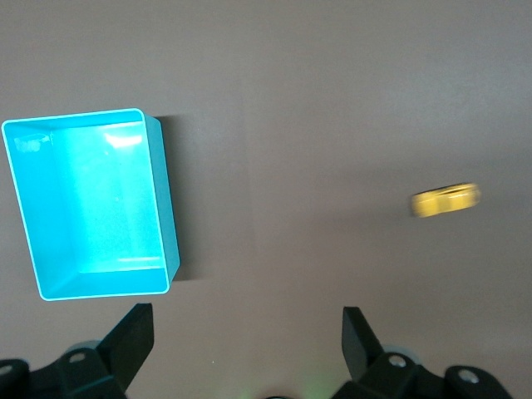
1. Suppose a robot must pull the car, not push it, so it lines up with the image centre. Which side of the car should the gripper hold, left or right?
left
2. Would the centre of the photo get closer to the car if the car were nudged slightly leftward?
yes
